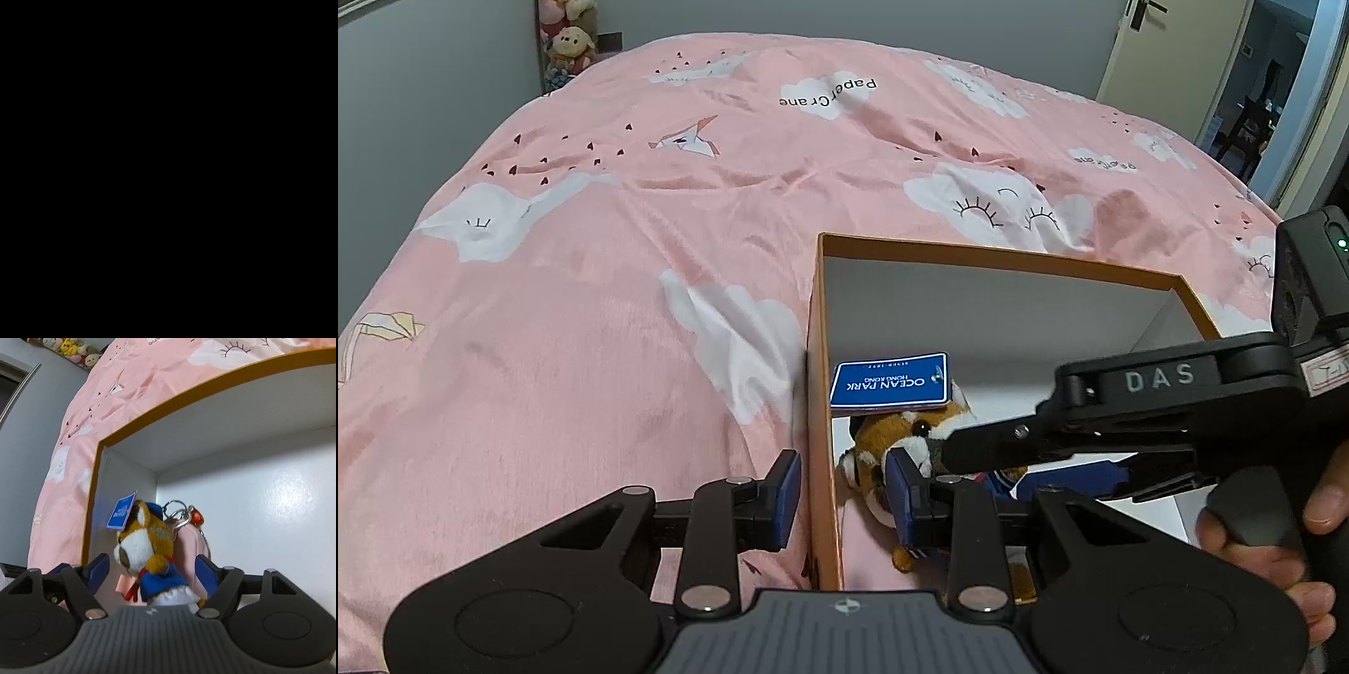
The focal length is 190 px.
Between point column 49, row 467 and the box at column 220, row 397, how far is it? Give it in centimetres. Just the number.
148.7
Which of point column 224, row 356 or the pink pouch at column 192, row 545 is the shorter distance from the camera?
pink pouch at column 192, row 545
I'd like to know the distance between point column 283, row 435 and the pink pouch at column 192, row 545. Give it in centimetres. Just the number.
17.1
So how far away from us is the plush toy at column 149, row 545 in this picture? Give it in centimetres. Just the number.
16.7
